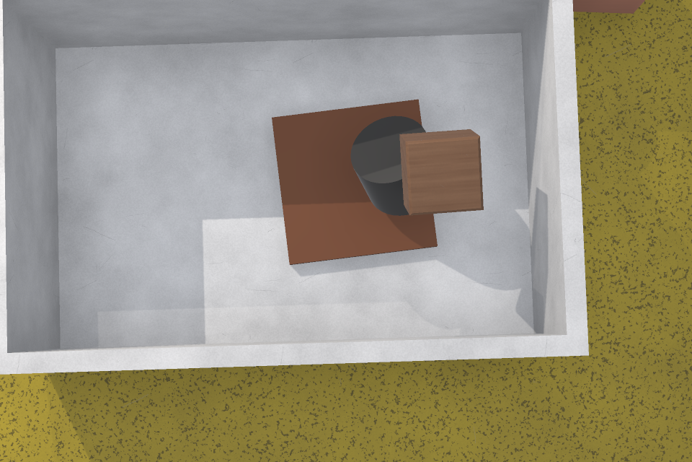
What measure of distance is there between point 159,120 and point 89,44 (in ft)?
0.20

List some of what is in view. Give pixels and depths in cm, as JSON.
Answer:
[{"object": "tile", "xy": [335, 190], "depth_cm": 75.8}]

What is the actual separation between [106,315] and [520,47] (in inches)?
11.54

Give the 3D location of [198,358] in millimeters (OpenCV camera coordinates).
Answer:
(-73, 63, 642)

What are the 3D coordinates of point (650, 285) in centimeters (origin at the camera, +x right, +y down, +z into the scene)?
(18.0, 3.2, 76.3)

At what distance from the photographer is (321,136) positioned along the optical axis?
2.494 feet

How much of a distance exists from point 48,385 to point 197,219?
0.13 meters

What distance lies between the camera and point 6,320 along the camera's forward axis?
64.4cm

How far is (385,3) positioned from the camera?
27.20 inches

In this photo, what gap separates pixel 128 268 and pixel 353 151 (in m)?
0.15

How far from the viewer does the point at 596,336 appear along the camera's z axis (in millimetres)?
761

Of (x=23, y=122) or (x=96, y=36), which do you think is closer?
(x=23, y=122)

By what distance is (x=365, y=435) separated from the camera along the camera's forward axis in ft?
2.49

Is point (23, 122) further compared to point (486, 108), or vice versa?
point (486, 108)

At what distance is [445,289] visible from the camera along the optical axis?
0.76 m

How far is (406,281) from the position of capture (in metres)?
0.76

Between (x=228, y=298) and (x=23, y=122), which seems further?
(x=228, y=298)

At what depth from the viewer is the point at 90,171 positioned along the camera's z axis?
2.516 feet
